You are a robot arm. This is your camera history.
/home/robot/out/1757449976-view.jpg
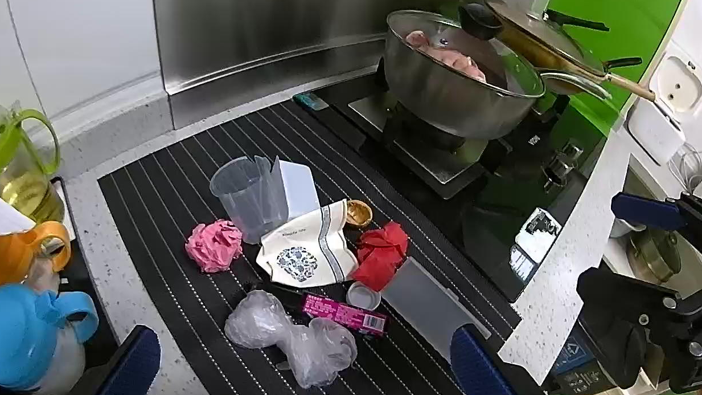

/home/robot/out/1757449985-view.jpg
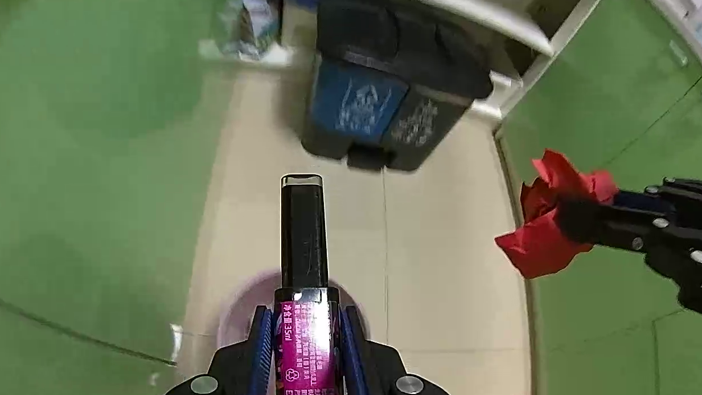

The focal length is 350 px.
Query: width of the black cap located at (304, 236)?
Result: ~15mm
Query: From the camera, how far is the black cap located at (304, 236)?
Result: ~121mm
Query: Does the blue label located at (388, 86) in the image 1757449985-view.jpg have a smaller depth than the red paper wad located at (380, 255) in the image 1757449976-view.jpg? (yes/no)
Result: No
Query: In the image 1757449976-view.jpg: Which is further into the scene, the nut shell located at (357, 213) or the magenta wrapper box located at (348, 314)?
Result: The nut shell
